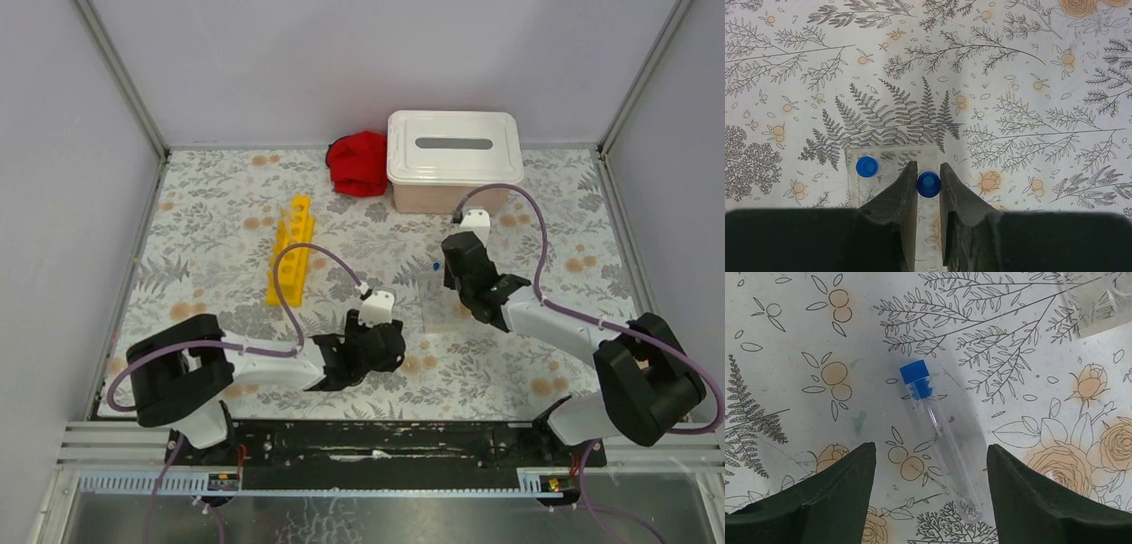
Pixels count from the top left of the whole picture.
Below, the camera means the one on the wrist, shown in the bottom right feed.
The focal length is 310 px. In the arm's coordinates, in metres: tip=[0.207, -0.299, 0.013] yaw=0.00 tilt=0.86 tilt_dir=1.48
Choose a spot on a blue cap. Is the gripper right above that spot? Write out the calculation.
Blue cap: pixel (915, 373)
Going straight down, the gripper lands at: (930, 447)
Error right in the image ≈ -0.008 m
Error up in the image ≈ 0.036 m
Image right, in the arm's axes = (cos(yaw), sin(yaw)) = (cos(0.00), sin(0.00)) = (1.000, 0.000)
Image up, in the arm's axes = (-sin(yaw), cos(yaw)) = (0.000, 1.000)
Move = error right * image right + error up * image up = -0.008 * (1.000, 0.000) + 0.036 * (0.000, 1.000) = (-0.008, 0.036) m
Goal = tip + move = (0.207, -0.299) + (-0.008, 0.036) = (0.199, -0.263) m
Length of the move = sqrt((-0.008)^2 + 0.036^2) = 0.037 m
Lined up (within 0.02 m)? 0.037 >= 0.02, so no
